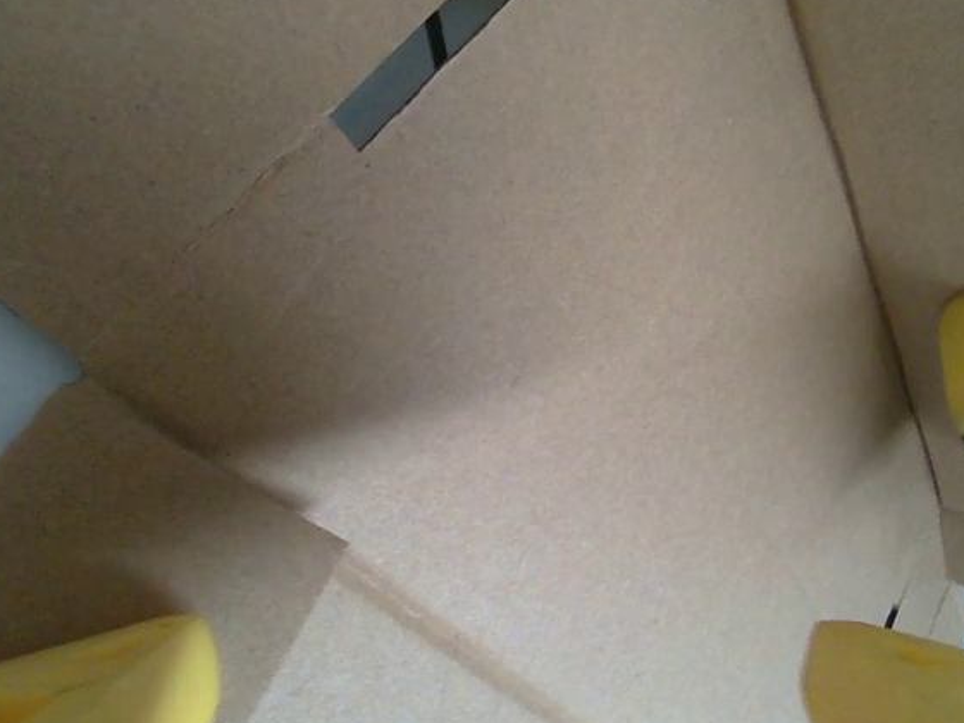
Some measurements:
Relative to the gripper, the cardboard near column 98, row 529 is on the left.
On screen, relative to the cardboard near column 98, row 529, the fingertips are lower.
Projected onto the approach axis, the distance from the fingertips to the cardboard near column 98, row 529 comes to 0.4 inches.
